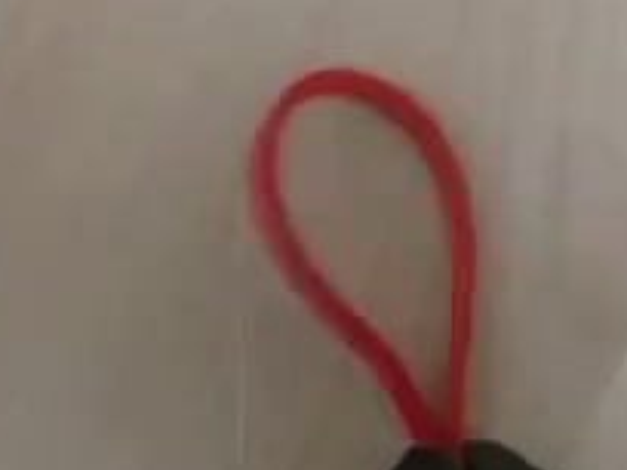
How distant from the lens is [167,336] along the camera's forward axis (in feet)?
0.346

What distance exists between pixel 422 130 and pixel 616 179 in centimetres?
2.1

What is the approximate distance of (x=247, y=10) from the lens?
0.104m

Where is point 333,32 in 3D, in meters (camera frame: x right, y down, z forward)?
(0.002, -0.021, 0.104)

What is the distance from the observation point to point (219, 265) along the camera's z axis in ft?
0.345

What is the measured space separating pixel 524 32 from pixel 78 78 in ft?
0.151

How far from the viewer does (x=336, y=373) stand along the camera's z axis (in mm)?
106

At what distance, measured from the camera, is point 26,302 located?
10.5 cm

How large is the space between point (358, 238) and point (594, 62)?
3.1 centimetres

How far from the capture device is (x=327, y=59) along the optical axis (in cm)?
10.4

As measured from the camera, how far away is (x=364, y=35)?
10.4 centimetres

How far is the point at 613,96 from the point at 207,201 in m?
0.044

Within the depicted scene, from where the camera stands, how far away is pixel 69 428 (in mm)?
106

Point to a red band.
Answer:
(361, 247)

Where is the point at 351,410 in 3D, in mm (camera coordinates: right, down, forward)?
(4, 19, 106)
